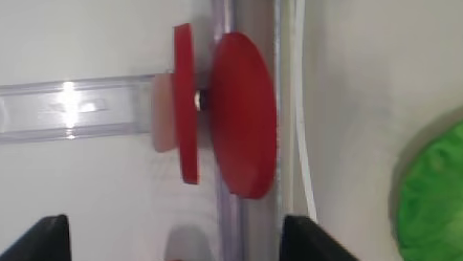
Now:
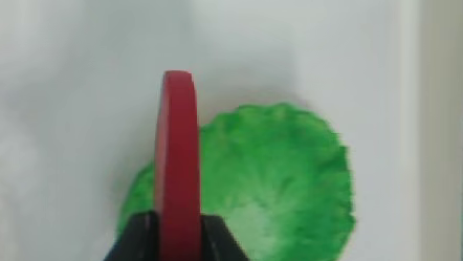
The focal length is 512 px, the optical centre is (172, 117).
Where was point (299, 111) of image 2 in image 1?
out of view
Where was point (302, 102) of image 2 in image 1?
out of view
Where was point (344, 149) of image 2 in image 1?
out of view
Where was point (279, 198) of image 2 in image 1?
out of view
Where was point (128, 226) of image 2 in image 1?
on the gripper
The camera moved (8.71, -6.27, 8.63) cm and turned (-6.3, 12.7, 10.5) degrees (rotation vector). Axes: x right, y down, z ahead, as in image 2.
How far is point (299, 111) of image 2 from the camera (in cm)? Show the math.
Same point in image 1: out of view, so can't triangulate
Depth by eye: about 23.0 cm
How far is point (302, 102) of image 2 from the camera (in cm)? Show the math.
Same point in image 1: out of view, so can't triangulate
Depth by eye: about 25.6 cm
